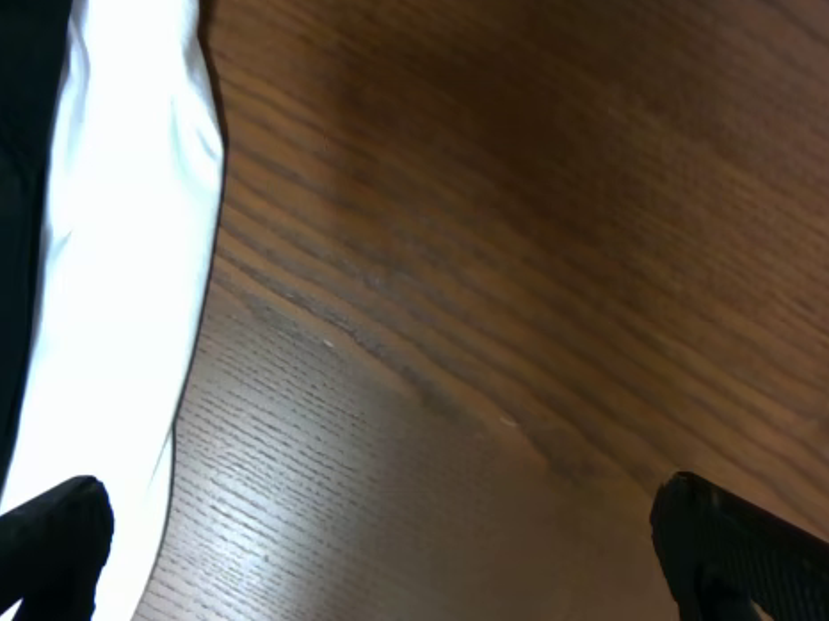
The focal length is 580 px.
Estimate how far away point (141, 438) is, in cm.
22.7
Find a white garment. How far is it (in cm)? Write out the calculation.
Position in the image: (137, 143)
Opposite edges: (41, 286), (199, 309)
Apparent span = sqrt((199 - 41)^2 + (309 - 286)^2) = 160 px
Actual span ≈ 5.8 cm
Depth = focal length * actual span / apparent span = 580 * 5.8 / 160 = 21.0 cm
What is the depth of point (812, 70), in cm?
22.2
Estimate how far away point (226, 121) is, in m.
0.22
